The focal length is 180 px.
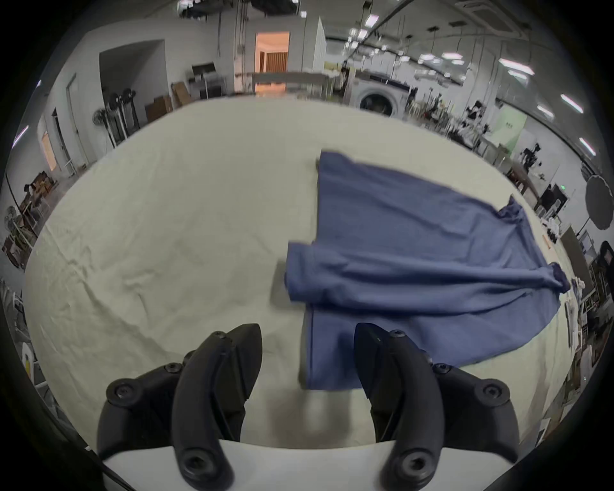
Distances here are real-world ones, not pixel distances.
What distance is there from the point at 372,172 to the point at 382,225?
0.095 metres

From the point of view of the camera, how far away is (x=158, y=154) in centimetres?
25.8

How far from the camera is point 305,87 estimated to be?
4629mm

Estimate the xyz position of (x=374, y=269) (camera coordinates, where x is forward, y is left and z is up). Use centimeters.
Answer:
(14.2, -5.5, -2.0)

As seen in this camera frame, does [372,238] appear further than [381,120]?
No

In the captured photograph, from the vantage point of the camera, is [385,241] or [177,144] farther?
[177,144]

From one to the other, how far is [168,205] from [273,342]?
196mm

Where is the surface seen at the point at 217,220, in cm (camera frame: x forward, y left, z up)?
(16.9, 9.1, 2.6)

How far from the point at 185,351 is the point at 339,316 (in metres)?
0.121

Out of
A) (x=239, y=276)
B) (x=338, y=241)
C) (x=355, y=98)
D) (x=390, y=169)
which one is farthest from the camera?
(x=355, y=98)

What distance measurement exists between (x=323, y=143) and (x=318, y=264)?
26.9cm

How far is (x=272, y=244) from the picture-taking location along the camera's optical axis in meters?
0.158

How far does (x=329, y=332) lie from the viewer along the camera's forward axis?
0.128m

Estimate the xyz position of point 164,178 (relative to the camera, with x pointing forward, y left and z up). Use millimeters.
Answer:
(207, 217, 102)

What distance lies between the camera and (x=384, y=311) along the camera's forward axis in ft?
0.462

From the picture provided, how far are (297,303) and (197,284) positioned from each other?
0.269 ft

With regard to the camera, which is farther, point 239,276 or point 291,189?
point 291,189

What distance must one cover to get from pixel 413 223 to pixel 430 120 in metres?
8.711

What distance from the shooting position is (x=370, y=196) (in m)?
0.212

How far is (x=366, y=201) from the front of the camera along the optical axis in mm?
208

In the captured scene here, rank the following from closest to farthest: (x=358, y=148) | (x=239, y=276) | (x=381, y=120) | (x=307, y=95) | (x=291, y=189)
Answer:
1. (x=239, y=276)
2. (x=291, y=189)
3. (x=358, y=148)
4. (x=381, y=120)
5. (x=307, y=95)

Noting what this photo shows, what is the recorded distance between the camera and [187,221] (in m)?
0.164

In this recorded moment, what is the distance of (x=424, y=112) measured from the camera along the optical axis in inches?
204.53
